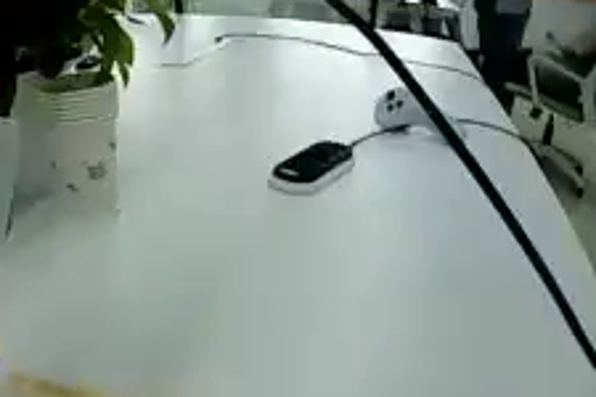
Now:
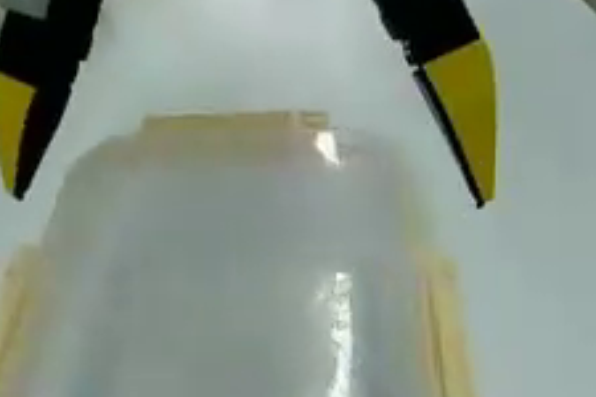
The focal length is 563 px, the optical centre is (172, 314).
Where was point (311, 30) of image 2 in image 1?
[278, 263]
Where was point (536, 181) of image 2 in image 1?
out of view
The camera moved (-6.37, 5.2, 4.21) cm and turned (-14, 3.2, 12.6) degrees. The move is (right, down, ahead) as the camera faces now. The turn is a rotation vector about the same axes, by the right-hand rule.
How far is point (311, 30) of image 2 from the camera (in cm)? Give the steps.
Match in image 1: (278, 263)
Lens distortion: too large to triangulate
Estimated depth ≈ 35.8 cm
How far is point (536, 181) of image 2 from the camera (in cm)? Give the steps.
Match in image 1: out of view, so can't triangulate
Estimated depth ≈ 23.6 cm
